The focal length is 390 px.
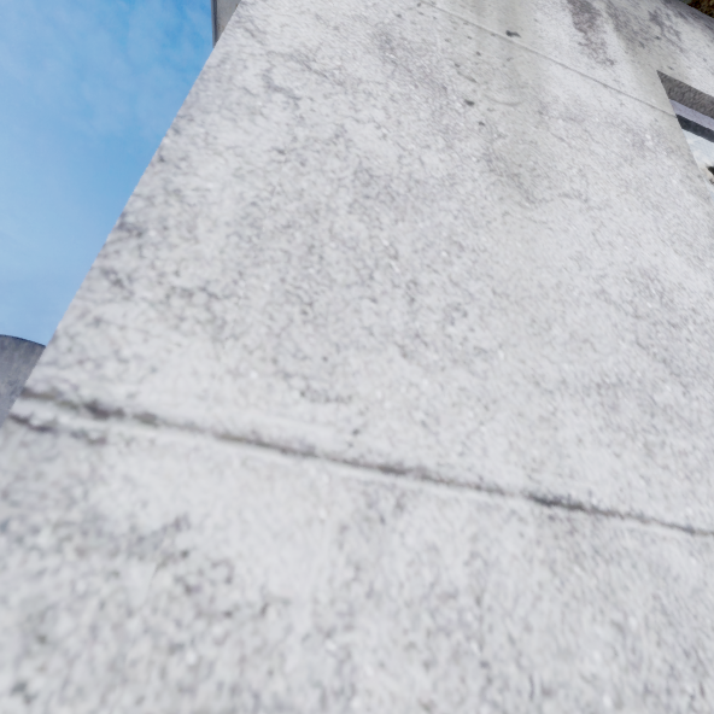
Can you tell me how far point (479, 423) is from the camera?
602mm

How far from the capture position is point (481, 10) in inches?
50.0

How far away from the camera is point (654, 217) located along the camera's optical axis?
1036mm

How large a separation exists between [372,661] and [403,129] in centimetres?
96

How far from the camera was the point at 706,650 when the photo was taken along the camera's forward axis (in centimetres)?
56

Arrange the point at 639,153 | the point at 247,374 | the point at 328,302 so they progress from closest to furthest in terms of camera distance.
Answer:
the point at 247,374, the point at 328,302, the point at 639,153

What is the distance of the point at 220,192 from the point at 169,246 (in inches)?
5.5

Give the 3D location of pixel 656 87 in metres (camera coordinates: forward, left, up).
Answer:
(1.44, -1.08, 0.98)

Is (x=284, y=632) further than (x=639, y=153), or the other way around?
(x=639, y=153)

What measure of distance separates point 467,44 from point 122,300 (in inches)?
48.1

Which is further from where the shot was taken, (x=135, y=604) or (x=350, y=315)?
(x=350, y=315)

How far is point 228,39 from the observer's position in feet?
2.67

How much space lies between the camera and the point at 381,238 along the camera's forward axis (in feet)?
2.31

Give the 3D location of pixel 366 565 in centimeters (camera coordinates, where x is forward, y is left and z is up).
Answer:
(47, -1, -25)

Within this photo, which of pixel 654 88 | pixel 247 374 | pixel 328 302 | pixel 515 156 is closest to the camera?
pixel 247 374

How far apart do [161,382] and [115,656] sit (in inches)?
11.1

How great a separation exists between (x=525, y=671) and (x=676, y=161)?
146 centimetres

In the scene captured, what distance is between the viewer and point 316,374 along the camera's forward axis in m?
0.55

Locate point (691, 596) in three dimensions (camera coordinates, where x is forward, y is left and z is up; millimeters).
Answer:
(590, -497, -357)

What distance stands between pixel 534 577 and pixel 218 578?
410 millimetres

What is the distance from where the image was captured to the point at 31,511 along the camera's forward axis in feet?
1.27

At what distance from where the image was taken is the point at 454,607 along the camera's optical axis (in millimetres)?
479

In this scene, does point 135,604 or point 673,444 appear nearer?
point 135,604
